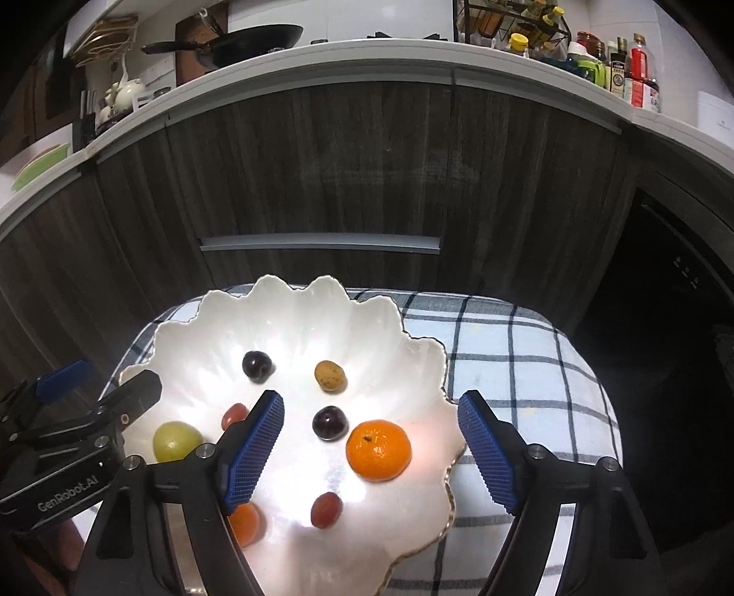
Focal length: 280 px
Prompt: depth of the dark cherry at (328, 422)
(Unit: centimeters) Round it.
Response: 20 centimeters

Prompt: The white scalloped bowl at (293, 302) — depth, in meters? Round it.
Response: 0.27 meters

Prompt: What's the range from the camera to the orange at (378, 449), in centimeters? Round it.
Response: 17 centimeters

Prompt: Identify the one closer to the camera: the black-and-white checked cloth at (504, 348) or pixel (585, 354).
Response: the black-and-white checked cloth at (504, 348)

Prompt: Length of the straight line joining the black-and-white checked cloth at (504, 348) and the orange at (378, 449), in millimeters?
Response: 181 millimeters

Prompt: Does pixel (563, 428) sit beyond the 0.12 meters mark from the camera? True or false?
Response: true

